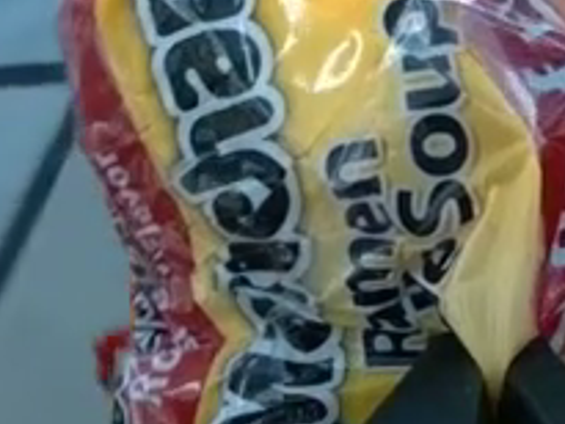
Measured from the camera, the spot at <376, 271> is 4.1 inches away.
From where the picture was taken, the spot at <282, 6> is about 4.2 inches away.
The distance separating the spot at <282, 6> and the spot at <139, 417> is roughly 2.3 inches.
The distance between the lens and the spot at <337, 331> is 4.3 inches.
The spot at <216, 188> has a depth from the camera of 4.3 inches.
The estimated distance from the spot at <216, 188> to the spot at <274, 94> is 0.5 inches.
